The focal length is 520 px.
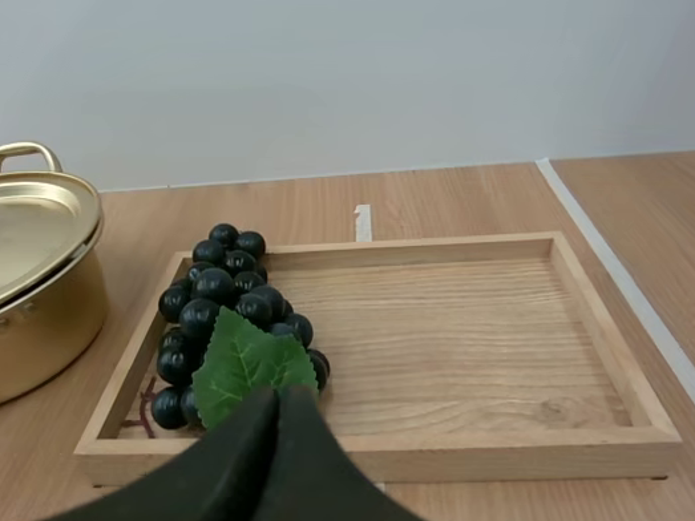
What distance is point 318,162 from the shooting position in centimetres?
48.1

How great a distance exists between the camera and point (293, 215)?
43.2 cm

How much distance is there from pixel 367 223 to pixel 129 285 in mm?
185

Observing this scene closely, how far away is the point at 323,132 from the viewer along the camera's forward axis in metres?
0.463

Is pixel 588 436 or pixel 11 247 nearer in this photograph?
pixel 588 436

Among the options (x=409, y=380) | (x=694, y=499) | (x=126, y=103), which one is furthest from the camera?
(x=126, y=103)

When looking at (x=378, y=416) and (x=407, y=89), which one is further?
(x=407, y=89)

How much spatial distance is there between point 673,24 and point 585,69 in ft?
0.224

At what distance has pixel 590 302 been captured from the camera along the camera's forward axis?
281mm

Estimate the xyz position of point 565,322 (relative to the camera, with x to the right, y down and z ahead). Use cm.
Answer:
(12.4, 3.5, 29.2)

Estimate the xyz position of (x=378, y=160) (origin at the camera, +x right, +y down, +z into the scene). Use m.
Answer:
(0.028, -0.093, 0.478)

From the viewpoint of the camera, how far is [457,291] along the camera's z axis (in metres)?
0.321

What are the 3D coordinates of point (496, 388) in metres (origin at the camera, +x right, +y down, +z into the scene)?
(0.075, 0.065, 0.258)

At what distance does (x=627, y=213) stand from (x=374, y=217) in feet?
0.637

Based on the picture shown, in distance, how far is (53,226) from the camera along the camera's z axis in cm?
30.5

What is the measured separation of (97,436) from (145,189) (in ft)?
1.031

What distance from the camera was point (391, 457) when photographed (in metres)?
0.219

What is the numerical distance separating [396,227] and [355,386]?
0.168 m

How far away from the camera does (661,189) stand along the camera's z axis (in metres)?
0.416

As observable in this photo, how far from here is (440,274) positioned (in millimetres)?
337

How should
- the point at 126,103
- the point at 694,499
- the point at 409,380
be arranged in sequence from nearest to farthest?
the point at 694,499, the point at 409,380, the point at 126,103

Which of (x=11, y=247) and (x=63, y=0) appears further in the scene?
(x=63, y=0)

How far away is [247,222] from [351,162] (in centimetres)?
11.7
